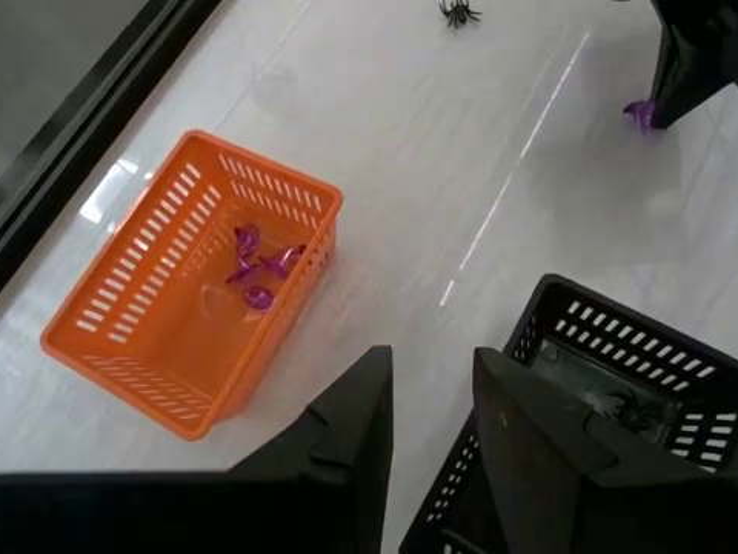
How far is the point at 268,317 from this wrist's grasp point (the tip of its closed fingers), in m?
0.17

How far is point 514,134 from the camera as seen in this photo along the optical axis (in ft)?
1.11

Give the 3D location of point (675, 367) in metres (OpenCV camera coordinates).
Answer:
(0.156, 0.046, 0.245)

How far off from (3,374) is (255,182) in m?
0.21

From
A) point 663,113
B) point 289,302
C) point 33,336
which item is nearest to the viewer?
point 289,302

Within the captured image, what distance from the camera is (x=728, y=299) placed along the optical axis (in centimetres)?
28.2

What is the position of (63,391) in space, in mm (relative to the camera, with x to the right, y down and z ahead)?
(-197, 74, 326)

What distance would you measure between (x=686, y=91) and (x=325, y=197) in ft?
0.74

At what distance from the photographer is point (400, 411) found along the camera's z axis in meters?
0.29

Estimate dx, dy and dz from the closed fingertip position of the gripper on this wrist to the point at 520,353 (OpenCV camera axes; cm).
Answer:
(6.5, 2.0, 15.0)

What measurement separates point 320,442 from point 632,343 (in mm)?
234

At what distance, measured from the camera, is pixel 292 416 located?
0.980ft

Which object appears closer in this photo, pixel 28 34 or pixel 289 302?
pixel 289 302

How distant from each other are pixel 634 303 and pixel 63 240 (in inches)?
15.30

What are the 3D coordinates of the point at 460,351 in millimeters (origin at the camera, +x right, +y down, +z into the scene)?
(55, 45, 297)

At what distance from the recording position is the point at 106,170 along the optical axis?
38.2 centimetres

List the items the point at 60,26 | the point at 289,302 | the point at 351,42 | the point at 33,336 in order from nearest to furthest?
the point at 289,302 < the point at 33,336 < the point at 351,42 < the point at 60,26

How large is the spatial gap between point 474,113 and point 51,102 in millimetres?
1719

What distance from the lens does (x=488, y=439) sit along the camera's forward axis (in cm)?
9.2

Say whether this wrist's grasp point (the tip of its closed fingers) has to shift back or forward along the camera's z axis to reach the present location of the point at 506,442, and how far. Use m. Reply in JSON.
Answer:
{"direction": "back", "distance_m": 0.027}

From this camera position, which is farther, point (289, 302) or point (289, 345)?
point (289, 345)

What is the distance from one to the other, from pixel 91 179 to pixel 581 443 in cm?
40.7

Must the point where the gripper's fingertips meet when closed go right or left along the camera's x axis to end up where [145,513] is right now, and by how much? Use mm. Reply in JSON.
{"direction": "left", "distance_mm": 31}

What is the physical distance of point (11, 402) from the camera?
0.33 m

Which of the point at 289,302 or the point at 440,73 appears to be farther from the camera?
the point at 440,73

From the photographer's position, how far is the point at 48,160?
1.218 ft

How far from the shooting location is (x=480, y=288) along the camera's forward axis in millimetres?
307
